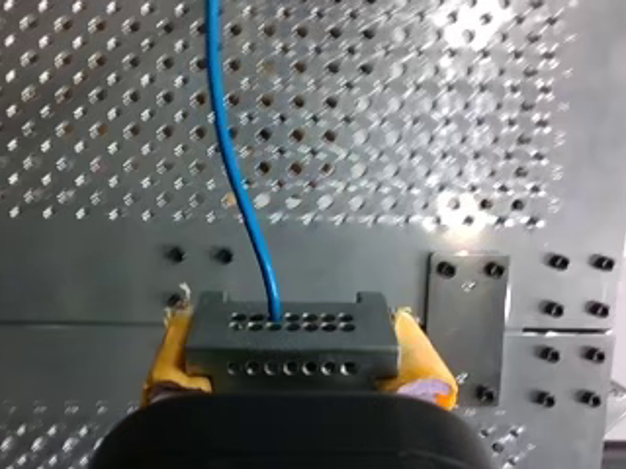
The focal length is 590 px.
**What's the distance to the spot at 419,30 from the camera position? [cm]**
about 36.0 cm

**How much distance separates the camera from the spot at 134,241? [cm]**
about 36.2 cm

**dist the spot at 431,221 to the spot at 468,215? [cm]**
about 2.3 cm

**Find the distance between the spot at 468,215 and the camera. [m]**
about 0.377 m

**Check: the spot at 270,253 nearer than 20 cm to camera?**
no

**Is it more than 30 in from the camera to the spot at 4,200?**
no

